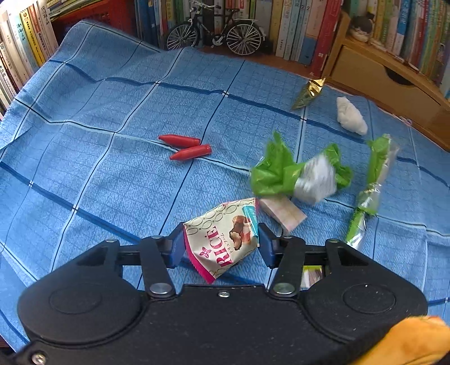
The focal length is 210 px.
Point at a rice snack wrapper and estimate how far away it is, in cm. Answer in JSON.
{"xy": [218, 248], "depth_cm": 14.2}
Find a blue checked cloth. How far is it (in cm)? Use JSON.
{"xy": [112, 174], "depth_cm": 21.2}
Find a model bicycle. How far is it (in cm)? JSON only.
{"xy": [215, 37], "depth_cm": 31.5}
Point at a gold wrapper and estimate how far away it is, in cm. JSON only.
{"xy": [308, 91], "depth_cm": 24.1}
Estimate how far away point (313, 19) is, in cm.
24.6
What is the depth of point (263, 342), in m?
0.039
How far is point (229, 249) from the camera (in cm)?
14.2
